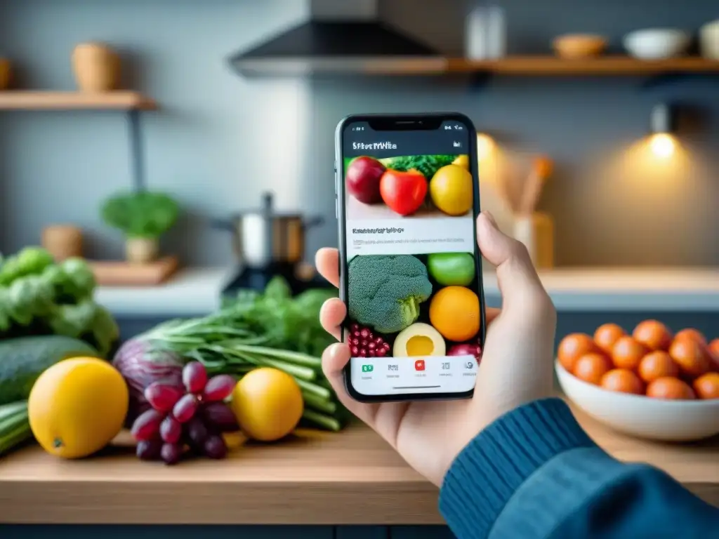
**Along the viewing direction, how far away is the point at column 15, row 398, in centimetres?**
61.4 cm.

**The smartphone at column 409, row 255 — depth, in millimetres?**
566 mm.

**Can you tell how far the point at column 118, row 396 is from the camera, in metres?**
0.584 m.

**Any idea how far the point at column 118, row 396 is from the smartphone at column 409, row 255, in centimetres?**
17.0 cm.

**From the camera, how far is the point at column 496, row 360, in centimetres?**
53.9 cm.

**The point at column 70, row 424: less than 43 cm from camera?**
No.

